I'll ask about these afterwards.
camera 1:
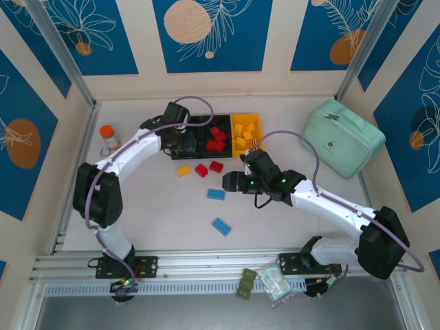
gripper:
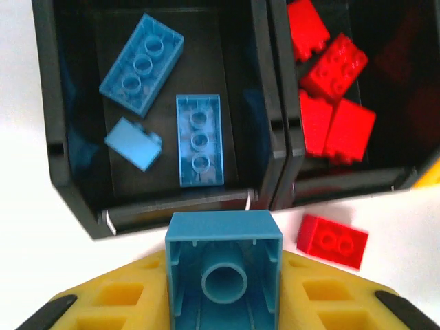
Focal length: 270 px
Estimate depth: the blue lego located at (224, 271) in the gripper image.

0.086 m

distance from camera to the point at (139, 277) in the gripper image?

0.073 m

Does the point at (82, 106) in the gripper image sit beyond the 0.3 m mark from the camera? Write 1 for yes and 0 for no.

0

